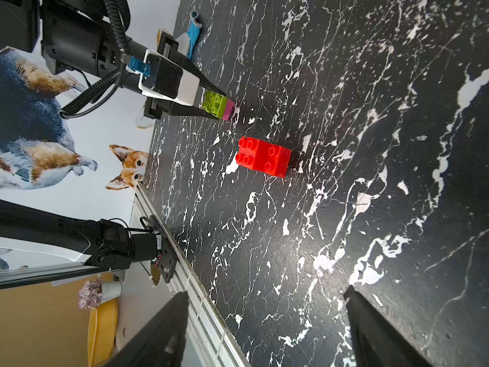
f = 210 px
- how should the end effector move to reach the pink brick at column 228, row 110, relative to itself
Answer in m.
- 0.071 metres to the left, then 0.039 metres up, then 0.299 metres forward
